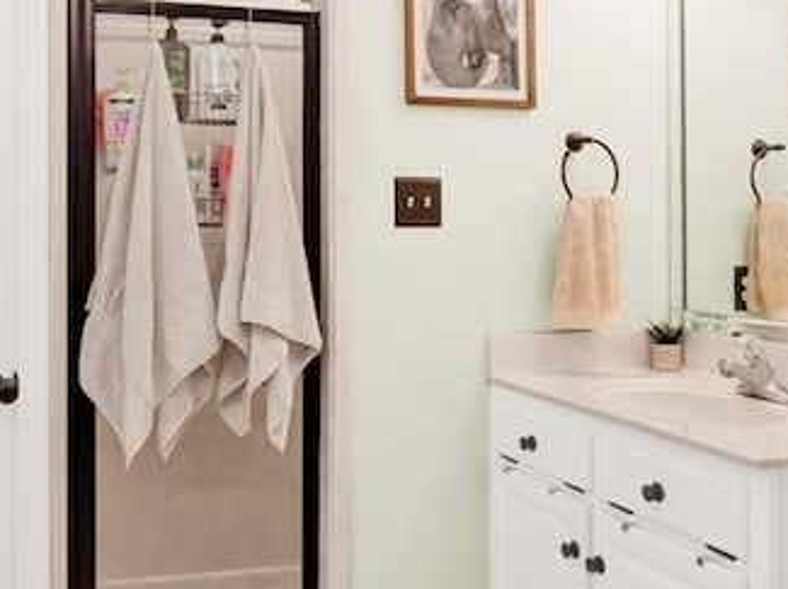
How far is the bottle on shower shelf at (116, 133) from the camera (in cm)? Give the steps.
Edge pixels: (116, 85), (116, 171)
Real size ≈ 20.0 cm
Size in the image = 171 − 85 = 86 px
Focal length ≈ 950 px
Distance = focal length × real size ÷ size in the image = 950 × 20.0 ÷ 86 = 220.9 cm
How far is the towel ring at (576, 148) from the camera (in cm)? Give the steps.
Edge pixels: (572, 131), (572, 198)
Real size ≈ 17.6 cm
Size in the image = 198 − 131 = 67 px
Distance = focal length × real size ÷ size in the image = 950 × 17.6 ÷ 67 = 249.6 cm
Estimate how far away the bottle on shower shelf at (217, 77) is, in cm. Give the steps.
Edge pixels: (218, 19), (215, 122)
Real size ≈ 24.5 cm
Size in the image = √((218 − 215)² + (122 − 19)²) = 103 px
Distance = focal length × real size ÷ size in the image = 950 × 24.5 ÷ 103 = 226.0 cm
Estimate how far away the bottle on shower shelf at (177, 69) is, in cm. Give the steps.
Edge pixels: (167, 18), (188, 109)
Real size ≈ 22.0 cm
Size in the image = √((188 − 167)² + (109 − 18)²) = 93 px
Distance = focal length × real size ÷ size in the image = 950 × 22.0 ÷ 93 = 224.7 cm
